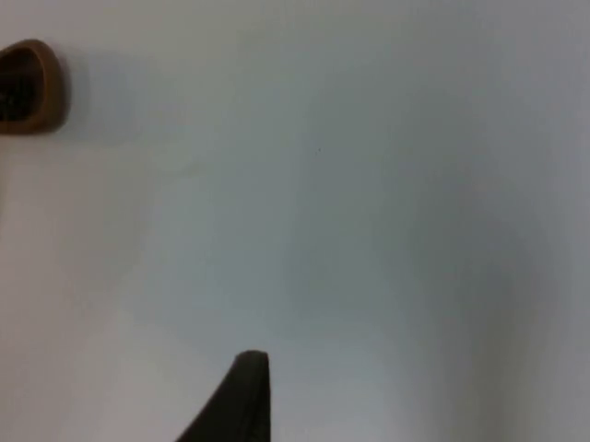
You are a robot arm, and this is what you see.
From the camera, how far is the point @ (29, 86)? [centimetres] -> Its depth is about 43.4 cm.
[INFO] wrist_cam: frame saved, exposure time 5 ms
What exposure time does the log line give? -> The log gives an exposure time of 5 ms.
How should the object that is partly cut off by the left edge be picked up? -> Gently, by its rim.
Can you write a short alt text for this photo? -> A mostly bare, pale surface seen from a gripper camera, with an object partly in view at one edge.
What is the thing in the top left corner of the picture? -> It is a brown object with a rounded rim and a dark inside, partly out of view.
